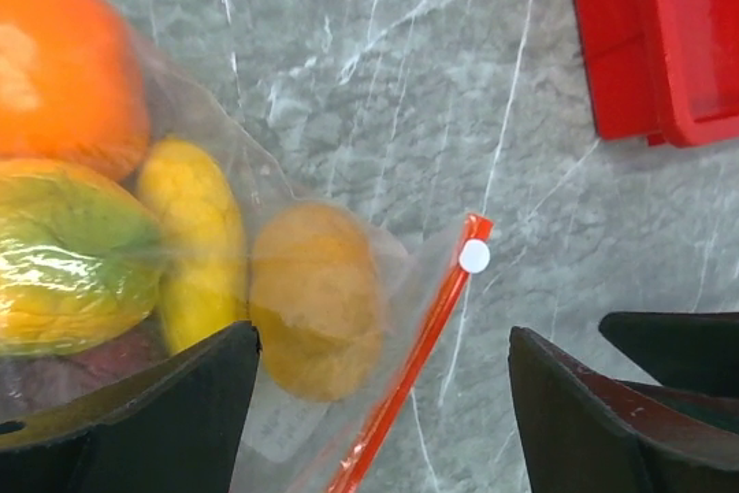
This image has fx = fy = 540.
- If the yellow fruit @ <315, 285> stays put and the green-orange mango @ <66, 260> is nudged so they separate, which way is the green-orange mango @ <66, 260> nudged, left or right, as the camera sees it?
= left
- On the horizontal interval spanning the centers of the orange fruit @ <54, 66> and the yellow fruit @ <315, 285>, which end, right or left, is the orange fruit @ <54, 66> at?
= left
- If a sensor reports each object's distance from the lens in meters, which reading would be lower, the yellow fruit @ <315, 285> or the green-orange mango @ <66, 260>?
= the green-orange mango
- Is the pixel column number of the green-orange mango @ <66, 260> higher than that of the image's centre column?
= no
- Moving straight at a fixed speed, which of the green-orange mango @ <66, 260> or the yellow fruit @ <315, 285> would take the camera more seconds to touch?
= the yellow fruit
